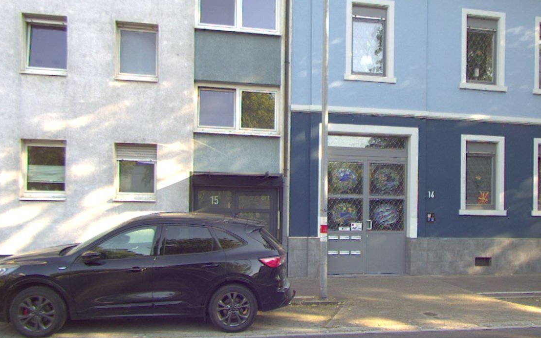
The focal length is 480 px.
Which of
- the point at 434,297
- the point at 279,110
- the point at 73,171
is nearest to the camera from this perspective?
the point at 434,297

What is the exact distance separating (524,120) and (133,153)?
1055 centimetres

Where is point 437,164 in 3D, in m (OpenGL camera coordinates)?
(4.52, 0.13, -12.76)

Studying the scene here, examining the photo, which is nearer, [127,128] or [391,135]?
[127,128]

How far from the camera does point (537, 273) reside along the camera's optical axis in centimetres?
1206

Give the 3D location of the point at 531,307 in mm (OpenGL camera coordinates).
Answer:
(4790, -2429, -8334)

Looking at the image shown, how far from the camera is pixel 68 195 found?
11471mm

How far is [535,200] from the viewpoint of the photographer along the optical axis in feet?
44.2

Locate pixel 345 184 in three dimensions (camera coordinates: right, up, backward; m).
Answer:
(1.99, -0.40, -12.59)

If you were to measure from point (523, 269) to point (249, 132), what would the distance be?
830 cm

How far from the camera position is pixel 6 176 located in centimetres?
1133

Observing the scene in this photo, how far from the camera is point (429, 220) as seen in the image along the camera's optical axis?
12.6 meters

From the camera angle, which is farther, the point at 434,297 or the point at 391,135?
the point at 391,135

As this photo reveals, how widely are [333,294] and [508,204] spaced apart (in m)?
6.76

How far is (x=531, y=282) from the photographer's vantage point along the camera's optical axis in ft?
35.1

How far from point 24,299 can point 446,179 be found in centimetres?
1022

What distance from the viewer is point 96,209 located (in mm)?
11521

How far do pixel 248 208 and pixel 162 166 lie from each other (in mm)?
2307

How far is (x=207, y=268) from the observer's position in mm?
6991

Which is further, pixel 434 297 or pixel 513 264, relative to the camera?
pixel 513 264

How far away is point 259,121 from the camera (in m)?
15.1

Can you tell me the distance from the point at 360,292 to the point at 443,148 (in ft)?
17.5

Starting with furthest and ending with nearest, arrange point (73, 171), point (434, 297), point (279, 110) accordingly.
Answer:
point (279, 110) → point (73, 171) → point (434, 297)
